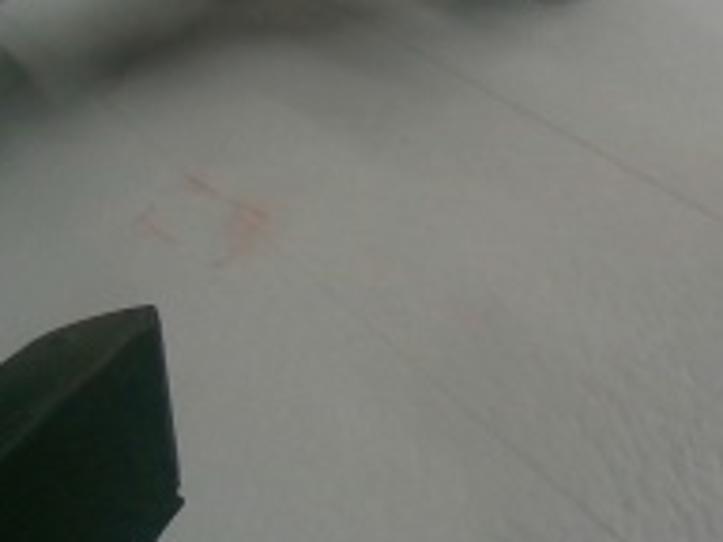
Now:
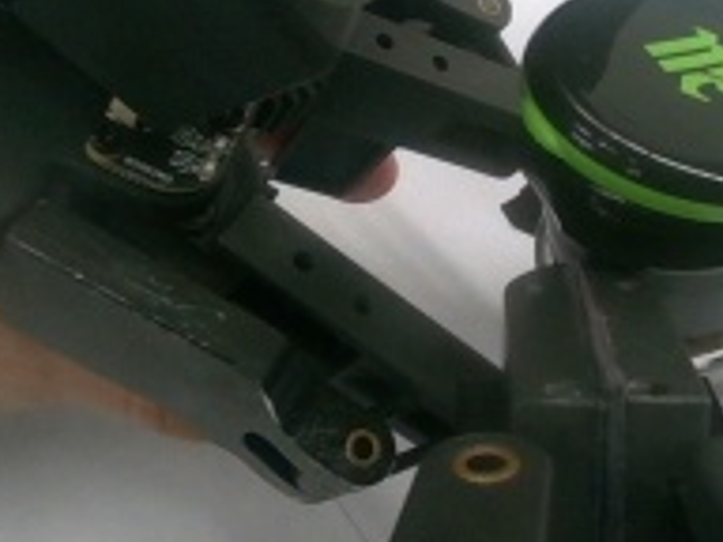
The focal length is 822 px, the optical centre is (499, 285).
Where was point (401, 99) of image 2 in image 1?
out of view
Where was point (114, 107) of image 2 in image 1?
out of view
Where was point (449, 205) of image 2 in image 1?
out of view
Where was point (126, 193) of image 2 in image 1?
out of view
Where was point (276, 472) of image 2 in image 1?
out of view
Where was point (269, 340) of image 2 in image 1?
out of view
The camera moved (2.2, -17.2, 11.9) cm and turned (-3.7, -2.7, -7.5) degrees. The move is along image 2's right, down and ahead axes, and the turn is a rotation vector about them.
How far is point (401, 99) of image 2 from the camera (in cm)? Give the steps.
Same point in image 1: out of view, so can't triangulate
Estimated depth ≈ 12.5 cm
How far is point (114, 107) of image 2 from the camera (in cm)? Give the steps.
Same point in image 1: out of view, so can't triangulate
Estimated depth ≈ 8.0 cm
